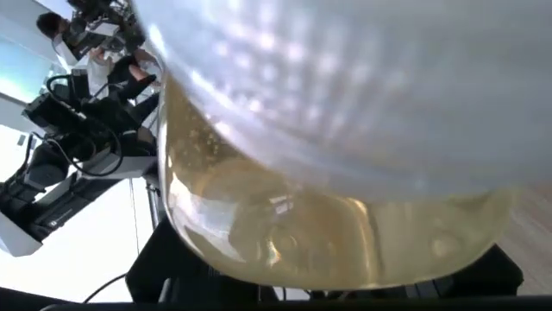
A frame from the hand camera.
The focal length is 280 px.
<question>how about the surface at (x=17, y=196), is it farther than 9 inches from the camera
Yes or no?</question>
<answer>yes</answer>
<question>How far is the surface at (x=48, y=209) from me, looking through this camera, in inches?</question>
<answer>The depth is 23.5 inches.</answer>
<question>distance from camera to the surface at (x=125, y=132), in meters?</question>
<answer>That's 0.583 meters.</answer>
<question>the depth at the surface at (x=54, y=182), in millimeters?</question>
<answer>About 560 millimeters from the camera.</answer>
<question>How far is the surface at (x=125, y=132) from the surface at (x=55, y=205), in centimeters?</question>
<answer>The distance is about 22.4 centimeters.</answer>
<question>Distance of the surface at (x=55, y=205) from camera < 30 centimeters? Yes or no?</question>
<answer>no</answer>
